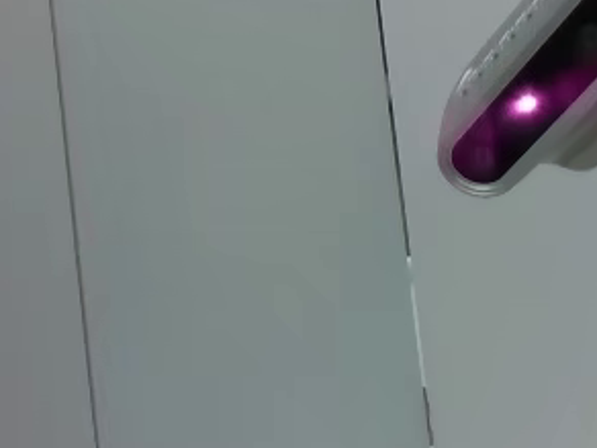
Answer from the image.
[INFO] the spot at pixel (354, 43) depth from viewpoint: 96 cm
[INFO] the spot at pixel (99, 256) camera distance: 69 cm
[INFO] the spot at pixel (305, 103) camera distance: 89 cm
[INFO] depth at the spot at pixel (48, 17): 67 cm
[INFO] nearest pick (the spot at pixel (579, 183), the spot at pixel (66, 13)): the spot at pixel (66, 13)
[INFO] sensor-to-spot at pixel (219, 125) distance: 80 cm
